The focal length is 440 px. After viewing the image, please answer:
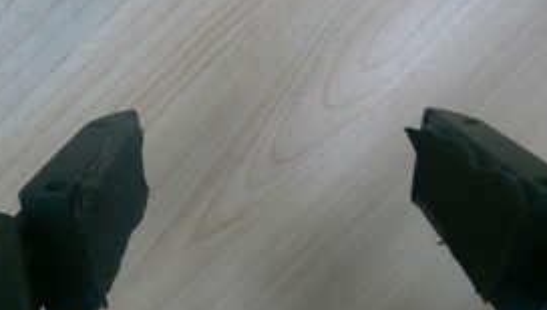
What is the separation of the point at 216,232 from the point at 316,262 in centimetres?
4.6

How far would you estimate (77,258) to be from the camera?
0.235ft

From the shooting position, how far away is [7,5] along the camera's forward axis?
0.156m

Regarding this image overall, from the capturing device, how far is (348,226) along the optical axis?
189mm

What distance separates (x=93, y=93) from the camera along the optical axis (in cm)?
16.6

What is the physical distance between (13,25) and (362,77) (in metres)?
0.136

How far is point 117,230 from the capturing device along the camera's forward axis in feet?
0.286

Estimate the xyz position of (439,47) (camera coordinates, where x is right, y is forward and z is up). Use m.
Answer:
(0.066, 0.178, 0.043)

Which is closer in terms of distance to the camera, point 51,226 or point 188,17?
point 51,226

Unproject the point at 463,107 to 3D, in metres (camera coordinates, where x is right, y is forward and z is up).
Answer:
(0.079, 0.185, 0.020)

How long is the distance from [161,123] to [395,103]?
9.5 cm

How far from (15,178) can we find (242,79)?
0.099 meters

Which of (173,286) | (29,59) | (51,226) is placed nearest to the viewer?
(51,226)

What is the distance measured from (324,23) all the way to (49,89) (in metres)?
0.110

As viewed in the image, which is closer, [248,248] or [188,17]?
[188,17]

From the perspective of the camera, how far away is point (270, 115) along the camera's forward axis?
0.176 metres

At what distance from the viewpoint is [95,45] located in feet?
0.533

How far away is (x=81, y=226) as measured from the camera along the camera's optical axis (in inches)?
2.76

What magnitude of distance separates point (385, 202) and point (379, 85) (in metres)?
0.049

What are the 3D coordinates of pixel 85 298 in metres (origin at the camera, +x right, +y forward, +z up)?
(-0.033, 0.074, -0.025)

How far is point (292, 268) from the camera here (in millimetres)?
189

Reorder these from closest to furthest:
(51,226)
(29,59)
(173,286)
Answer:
(51,226) < (29,59) < (173,286)

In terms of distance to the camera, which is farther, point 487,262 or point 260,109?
point 260,109
